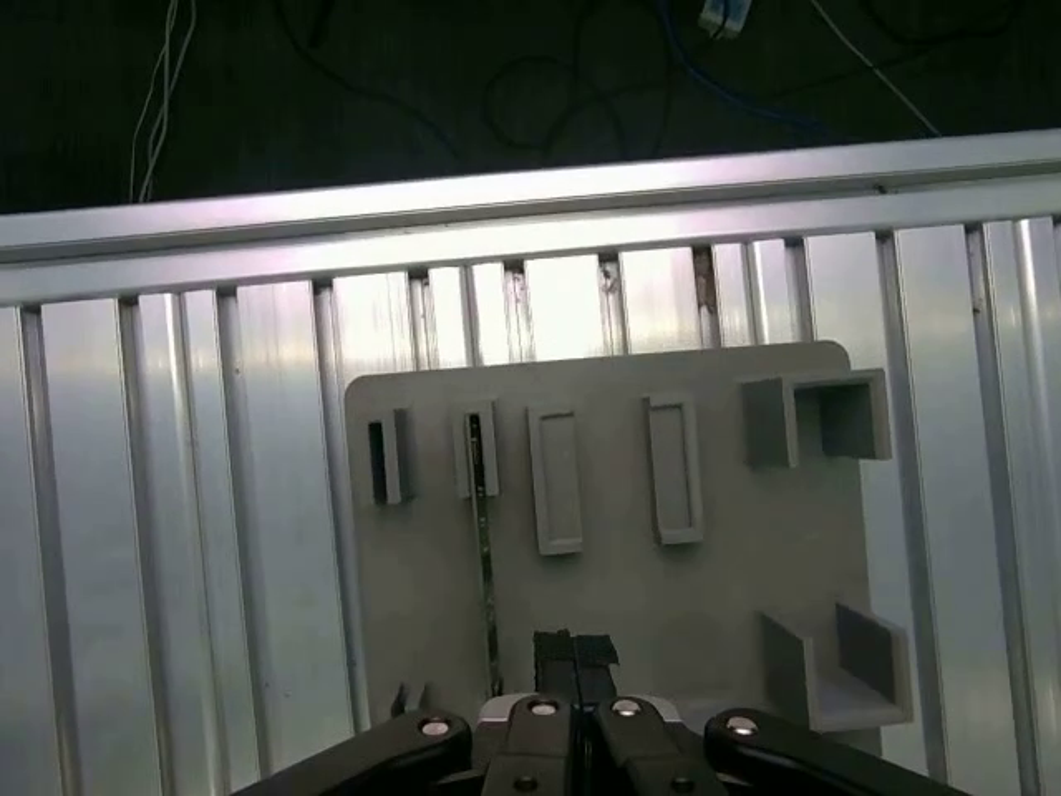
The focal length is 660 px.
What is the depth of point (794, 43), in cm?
112.8
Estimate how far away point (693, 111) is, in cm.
112.1
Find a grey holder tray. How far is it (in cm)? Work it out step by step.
Position in the image: (675, 493)
Edge pixels: (360, 569), (863, 533)
Span in the image = sqrt((863 - 360)**2 + (569 - 533)**2) = 504 px
Actual span ~ 20.6 cm
Depth = focal length * actual span / span in the image = 660 * 20.6 / 504 = 27.0 cm
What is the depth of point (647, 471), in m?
0.266
